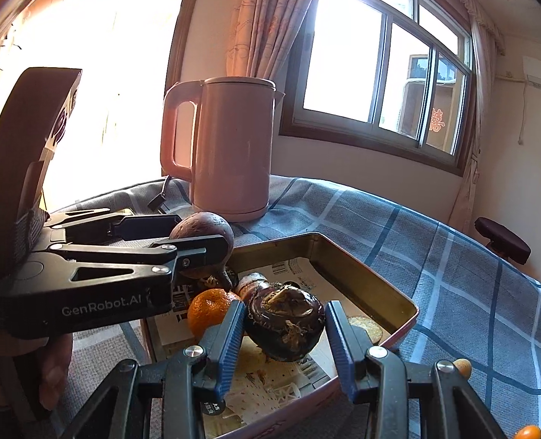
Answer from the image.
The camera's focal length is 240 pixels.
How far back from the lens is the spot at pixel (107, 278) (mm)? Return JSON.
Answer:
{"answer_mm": 67}
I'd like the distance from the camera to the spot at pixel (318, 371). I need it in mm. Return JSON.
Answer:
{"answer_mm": 147}
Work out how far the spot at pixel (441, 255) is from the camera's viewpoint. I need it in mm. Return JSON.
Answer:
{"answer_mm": 276}
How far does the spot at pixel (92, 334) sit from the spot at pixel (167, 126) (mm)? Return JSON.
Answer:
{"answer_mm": 308}
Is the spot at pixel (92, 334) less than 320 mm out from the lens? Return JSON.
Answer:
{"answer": true}
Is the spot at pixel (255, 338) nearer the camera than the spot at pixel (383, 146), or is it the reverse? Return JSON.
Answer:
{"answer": "spot at pixel (255, 338)"}
